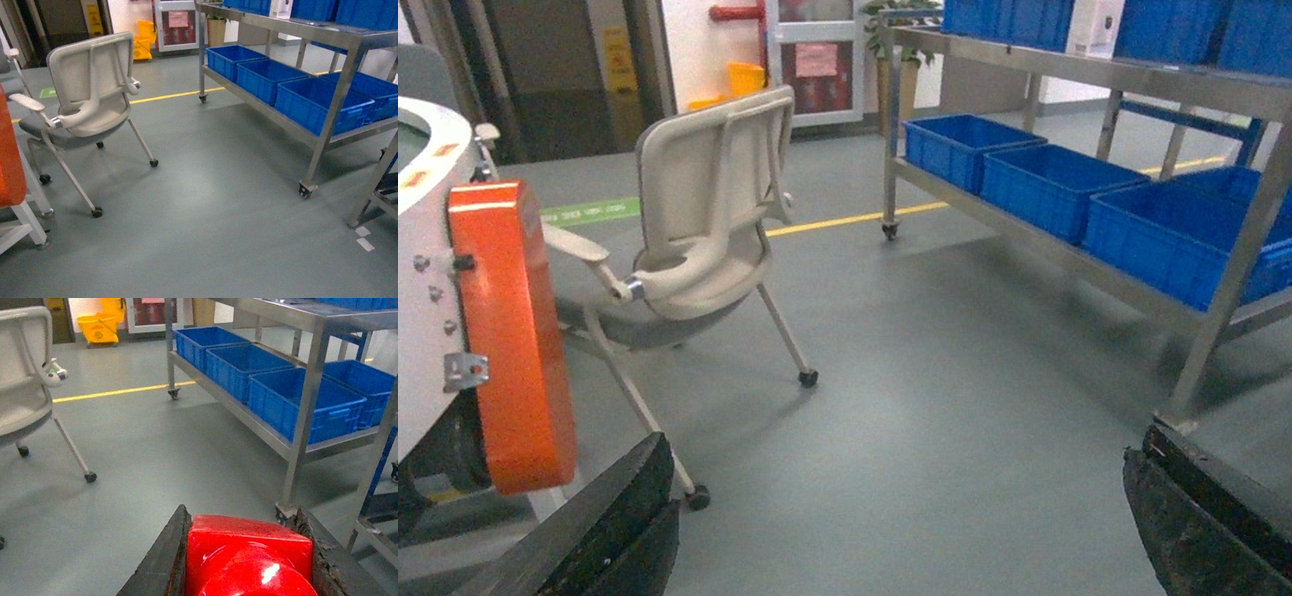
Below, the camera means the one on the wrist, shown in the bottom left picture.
Along the camera's viewing axis, the red block at pixel (253, 578) is 6.7 cm out.
In this photo, of the point at (366, 435) and the point at (377, 312), the one closer to the camera is the point at (377, 312).
The point at (42, 353) has a depth from the camera of 128.0 cm.
Between the point at (36, 425) and the point at (312, 317), the object deeper in the scene is the point at (36, 425).
